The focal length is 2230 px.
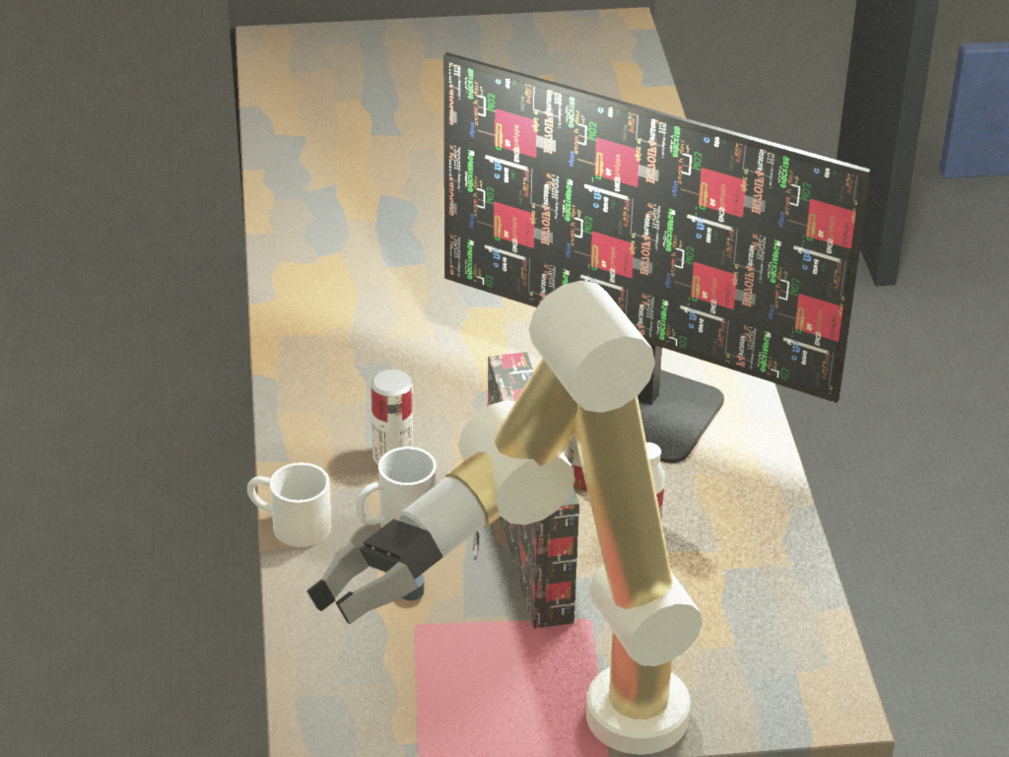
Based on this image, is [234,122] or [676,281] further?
[234,122]

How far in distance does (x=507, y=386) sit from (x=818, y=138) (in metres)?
2.441

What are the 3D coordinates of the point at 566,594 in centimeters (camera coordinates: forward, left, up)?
(268.0, -7.4, -25.9)

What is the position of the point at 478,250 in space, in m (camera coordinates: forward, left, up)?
(3.000, 0.035, 0.171)

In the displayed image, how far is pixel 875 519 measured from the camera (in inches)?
159.12

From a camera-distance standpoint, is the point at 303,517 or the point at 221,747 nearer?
the point at 303,517

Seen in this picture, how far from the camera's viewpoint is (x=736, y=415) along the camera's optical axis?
3028 mm

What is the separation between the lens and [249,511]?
4038 mm

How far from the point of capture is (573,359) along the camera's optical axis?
2.154 meters

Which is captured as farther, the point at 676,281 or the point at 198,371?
the point at 198,371

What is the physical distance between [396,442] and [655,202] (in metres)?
0.456

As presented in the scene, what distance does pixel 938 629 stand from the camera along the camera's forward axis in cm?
382.7

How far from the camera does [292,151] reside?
11.550ft

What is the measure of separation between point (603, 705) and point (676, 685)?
91 millimetres

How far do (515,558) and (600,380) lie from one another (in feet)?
2.129

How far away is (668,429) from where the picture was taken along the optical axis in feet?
9.803

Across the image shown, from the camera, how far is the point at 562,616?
2702 millimetres
